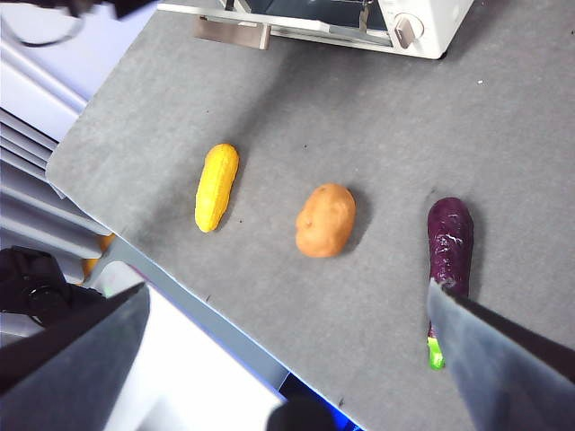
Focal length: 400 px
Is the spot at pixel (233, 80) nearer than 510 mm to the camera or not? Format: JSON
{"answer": false}
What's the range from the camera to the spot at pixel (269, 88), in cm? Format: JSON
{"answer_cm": 64.2}
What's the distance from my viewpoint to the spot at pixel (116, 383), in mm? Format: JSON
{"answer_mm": 107}
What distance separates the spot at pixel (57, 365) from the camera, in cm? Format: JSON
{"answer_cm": 8.3}
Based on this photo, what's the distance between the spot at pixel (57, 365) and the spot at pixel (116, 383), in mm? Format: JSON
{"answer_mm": 28}
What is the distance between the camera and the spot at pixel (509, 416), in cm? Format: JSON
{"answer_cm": 9.3}
